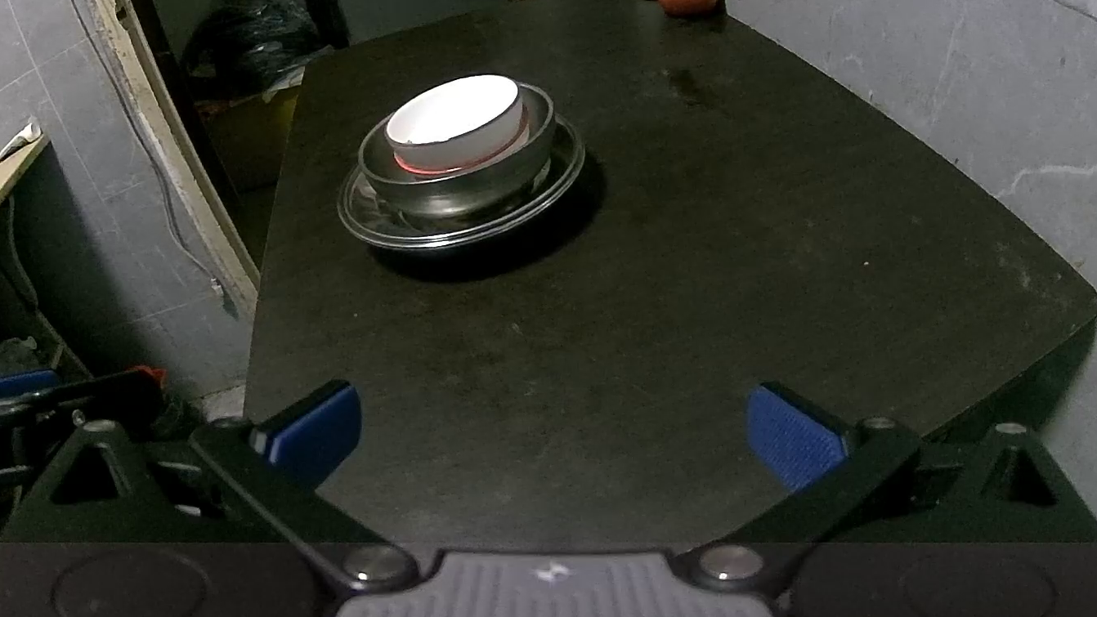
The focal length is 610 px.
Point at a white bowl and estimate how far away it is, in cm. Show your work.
Pixel: (458, 124)
Edge pixels: (390, 144), (522, 105)
Size in pixels = √((522 − 390)² + (144 − 105)²) = 138 px
Actual size ≈ 8.3 cm
Depth = focal length × actual size ÷ size in pixels = 610 × 8.3 ÷ 138 = 36.7 cm
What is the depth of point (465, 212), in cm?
34.8
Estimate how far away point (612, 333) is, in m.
0.310
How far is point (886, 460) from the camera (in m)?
0.074
